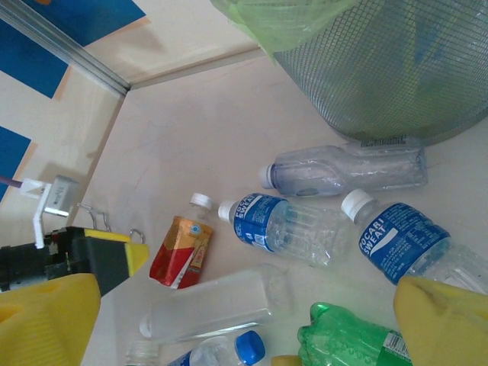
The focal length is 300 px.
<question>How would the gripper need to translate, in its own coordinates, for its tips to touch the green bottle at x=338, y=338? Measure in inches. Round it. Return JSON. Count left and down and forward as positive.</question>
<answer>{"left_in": -3, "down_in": 6, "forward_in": 4}</answer>
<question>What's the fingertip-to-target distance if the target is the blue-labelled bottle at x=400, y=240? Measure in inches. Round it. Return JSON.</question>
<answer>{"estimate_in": 8}</answer>
